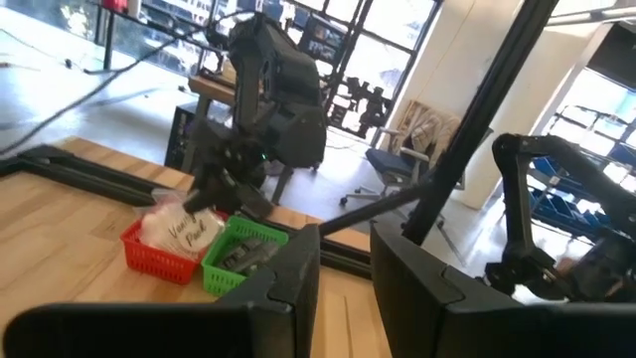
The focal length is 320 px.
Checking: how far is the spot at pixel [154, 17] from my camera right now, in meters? 3.932 m
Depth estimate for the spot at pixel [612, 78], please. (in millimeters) 4157 mm
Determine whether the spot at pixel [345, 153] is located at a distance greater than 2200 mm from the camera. yes
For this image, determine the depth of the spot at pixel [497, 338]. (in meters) 0.045 m
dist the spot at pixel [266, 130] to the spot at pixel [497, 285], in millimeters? 597 mm
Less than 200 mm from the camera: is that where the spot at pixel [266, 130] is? no
